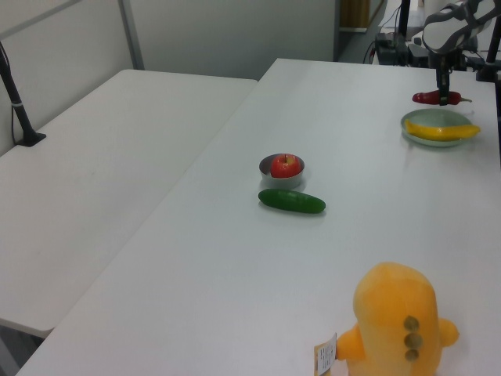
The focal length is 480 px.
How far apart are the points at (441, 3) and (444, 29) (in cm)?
12.8
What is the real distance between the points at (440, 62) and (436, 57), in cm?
1.8
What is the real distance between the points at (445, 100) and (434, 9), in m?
0.289
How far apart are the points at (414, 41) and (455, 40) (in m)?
0.238
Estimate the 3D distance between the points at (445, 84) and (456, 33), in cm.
24.0
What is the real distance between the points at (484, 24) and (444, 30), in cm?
12.5
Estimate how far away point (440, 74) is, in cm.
136.8
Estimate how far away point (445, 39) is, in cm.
116.5
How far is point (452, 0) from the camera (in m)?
1.218
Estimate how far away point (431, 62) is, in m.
1.365
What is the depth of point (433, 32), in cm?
117.7
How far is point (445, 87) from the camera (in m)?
1.365
